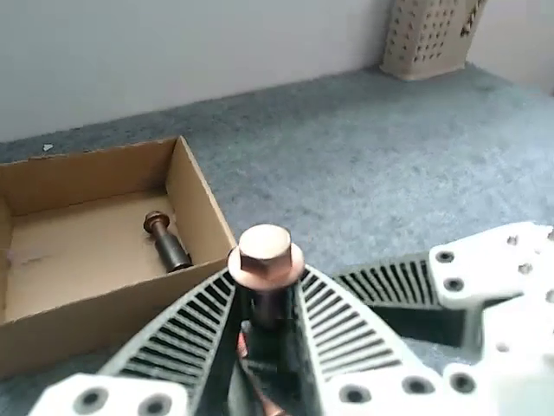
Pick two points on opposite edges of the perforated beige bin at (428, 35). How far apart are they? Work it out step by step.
Real span ≈ 13.0 cm
Edges: (385, 40), (472, 40)
Span in pixels = 472 - 385 = 87 px
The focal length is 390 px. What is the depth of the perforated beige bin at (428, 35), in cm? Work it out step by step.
Distance from the camera = focal length · real span / span in pixels = 390 · 13.0 / 87 = 58.3 cm
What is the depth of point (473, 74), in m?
0.620
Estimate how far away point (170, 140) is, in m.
0.342
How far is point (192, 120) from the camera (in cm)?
46.6
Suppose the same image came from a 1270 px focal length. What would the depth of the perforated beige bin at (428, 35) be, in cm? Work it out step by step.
Distance from the camera = focal length · real span / span in pixels = 1270 · 13.0 / 87 = 189.8 cm
